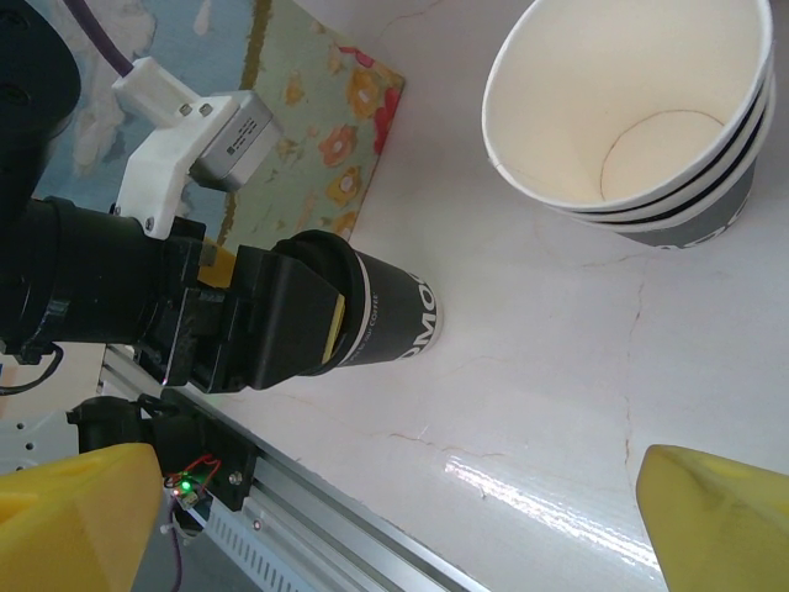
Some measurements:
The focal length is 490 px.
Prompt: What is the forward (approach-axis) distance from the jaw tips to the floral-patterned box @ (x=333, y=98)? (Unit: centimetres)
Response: 31.7cm.

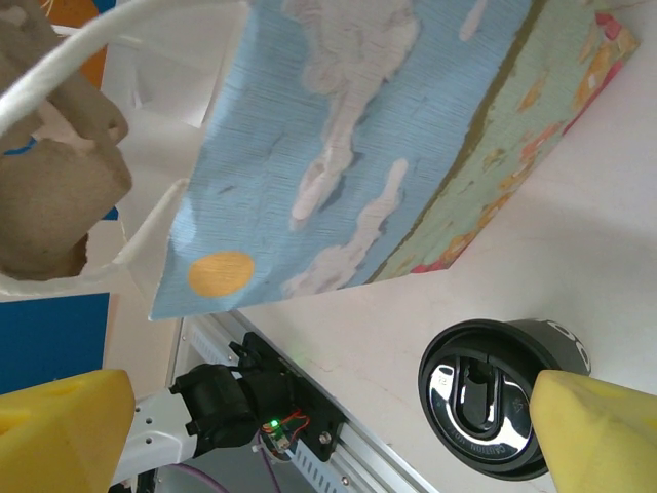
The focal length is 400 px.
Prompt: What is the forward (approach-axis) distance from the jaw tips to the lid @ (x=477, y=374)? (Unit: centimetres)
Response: 10.0cm.

